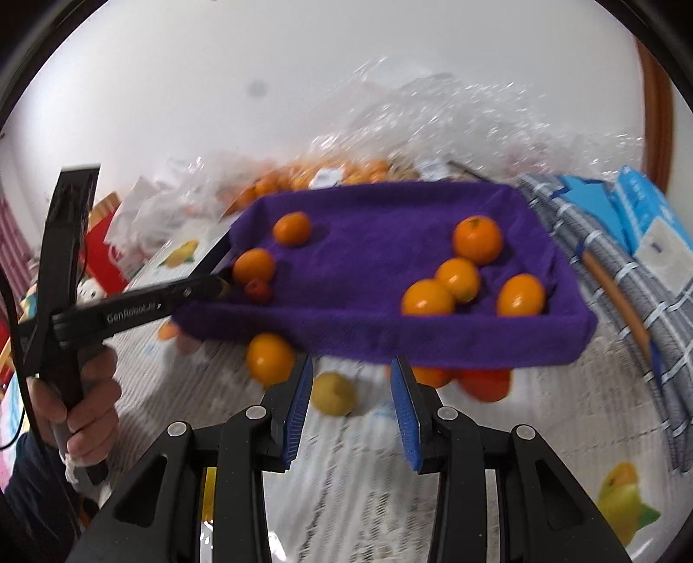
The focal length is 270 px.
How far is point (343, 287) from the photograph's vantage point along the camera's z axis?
0.221 meters

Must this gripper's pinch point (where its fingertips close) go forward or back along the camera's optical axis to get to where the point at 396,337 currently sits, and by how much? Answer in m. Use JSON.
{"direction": "forward", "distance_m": 0.021}

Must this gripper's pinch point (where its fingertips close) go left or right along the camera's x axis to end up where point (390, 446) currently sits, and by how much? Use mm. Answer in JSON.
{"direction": "right", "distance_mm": 20}

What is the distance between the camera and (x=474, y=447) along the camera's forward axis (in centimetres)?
6.0

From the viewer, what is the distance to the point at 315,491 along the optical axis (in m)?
0.114

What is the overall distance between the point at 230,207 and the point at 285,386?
40.7cm

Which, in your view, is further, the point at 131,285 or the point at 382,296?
the point at 131,285

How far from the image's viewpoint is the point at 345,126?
38.9 centimetres

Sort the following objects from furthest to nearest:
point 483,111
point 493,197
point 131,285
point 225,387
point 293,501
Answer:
point 131,285 > point 483,111 > point 493,197 > point 225,387 > point 293,501

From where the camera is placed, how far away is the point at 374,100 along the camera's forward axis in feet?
1.160

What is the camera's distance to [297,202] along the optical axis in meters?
0.324

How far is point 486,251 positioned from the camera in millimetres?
191

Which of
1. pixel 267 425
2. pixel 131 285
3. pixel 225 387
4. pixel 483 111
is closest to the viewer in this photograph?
pixel 267 425

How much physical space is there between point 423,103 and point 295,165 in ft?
0.801

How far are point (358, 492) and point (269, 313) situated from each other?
0.122 meters

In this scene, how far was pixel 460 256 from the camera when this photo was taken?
0.684ft

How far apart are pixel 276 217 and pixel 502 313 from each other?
11.28 inches

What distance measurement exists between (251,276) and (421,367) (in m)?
0.161

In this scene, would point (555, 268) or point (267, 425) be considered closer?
point (267, 425)

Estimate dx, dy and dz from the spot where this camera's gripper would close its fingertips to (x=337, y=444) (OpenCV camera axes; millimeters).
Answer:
(-9, 48, 5)

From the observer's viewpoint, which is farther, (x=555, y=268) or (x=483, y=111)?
(x=483, y=111)

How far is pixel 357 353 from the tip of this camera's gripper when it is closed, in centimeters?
3.7

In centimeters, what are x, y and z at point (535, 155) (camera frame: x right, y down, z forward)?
(27.7, -21.0, 28.8)

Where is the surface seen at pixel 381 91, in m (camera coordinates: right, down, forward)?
(0.049, -0.334, 0.343)

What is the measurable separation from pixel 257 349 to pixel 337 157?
0.348 metres

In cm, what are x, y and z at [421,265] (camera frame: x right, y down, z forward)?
(6.0, -2.5, 22.2)

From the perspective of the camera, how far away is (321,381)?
142mm
